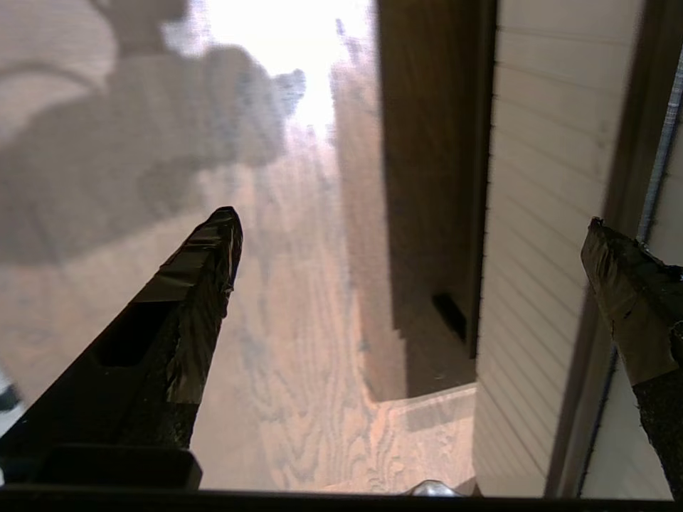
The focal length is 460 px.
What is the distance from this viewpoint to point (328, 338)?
1.701 feet

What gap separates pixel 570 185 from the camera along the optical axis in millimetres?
236

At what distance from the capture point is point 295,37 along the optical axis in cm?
37.0

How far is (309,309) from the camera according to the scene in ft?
1.627

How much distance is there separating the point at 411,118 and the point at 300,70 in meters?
0.108

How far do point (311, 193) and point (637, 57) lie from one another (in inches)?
11.78

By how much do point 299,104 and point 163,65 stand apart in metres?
0.108

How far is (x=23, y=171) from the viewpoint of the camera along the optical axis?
379mm

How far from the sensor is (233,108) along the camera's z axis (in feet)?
1.267

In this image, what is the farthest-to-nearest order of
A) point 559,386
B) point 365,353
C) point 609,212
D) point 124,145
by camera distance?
point 365,353, point 124,145, point 559,386, point 609,212

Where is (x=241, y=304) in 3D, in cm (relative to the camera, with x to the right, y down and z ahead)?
(-10.2, 4.9, 47.4)

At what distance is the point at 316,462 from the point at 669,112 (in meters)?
0.581

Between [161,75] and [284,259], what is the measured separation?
0.192m

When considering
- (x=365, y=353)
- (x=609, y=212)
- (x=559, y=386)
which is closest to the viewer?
(x=609, y=212)

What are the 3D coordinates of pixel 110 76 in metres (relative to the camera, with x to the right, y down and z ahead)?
(-0.176, -0.137, 0.360)

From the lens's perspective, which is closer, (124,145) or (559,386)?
(559,386)

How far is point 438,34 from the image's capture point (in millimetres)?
387

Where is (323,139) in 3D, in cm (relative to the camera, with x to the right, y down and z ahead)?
(-1.6, -10.4, 41.3)

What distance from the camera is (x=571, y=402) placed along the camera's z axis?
0.253 m

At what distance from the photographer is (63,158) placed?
0.380 metres

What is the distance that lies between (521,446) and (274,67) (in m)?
0.365

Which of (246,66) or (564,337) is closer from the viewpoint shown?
(564,337)

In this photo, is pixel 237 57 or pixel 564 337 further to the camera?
pixel 237 57
